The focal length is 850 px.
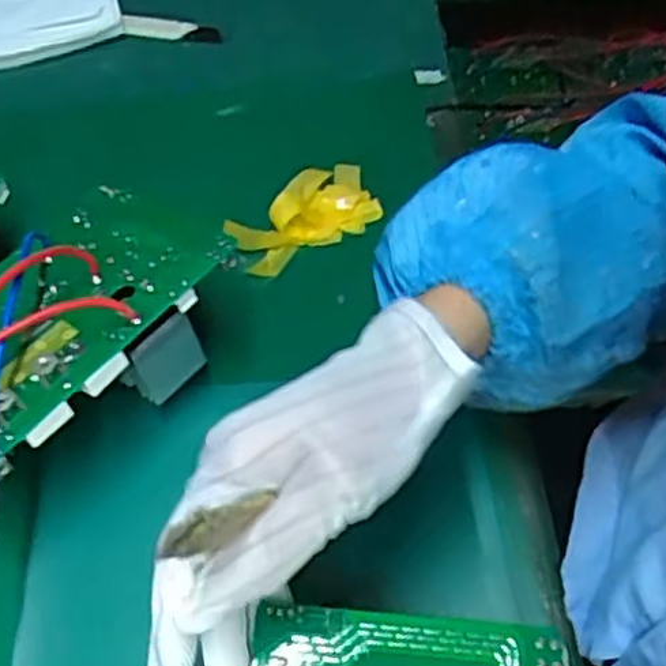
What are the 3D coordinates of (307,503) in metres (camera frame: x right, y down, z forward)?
(-0.009, 0.056, 0.275)

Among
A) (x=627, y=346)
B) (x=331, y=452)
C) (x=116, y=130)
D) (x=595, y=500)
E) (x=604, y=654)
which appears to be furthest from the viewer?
(x=116, y=130)

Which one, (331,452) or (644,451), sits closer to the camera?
(331,452)

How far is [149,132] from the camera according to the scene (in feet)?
1.879

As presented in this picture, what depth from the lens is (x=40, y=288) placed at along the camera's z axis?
1.309 feet

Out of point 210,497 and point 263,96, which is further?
point 263,96

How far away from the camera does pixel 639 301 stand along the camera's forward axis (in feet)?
1.202

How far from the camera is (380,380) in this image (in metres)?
0.300

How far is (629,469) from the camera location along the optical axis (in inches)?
19.18

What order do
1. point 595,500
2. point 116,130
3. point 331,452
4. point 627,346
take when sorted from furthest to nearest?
point 116,130
point 595,500
point 627,346
point 331,452

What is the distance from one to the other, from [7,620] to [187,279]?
178mm

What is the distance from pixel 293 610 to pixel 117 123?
38.5cm

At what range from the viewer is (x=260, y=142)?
595mm

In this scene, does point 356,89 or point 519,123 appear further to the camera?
point 519,123

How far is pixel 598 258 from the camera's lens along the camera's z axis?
35.2cm

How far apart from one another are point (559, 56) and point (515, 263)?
871 mm

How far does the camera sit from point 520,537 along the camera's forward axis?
40.2cm

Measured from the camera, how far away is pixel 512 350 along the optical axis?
349mm

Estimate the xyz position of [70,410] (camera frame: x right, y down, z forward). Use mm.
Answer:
(-112, 33, 350)

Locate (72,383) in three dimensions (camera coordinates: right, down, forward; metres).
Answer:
(-0.111, 0.021, 0.352)

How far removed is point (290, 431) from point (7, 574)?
7.09 inches

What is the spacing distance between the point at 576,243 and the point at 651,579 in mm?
189
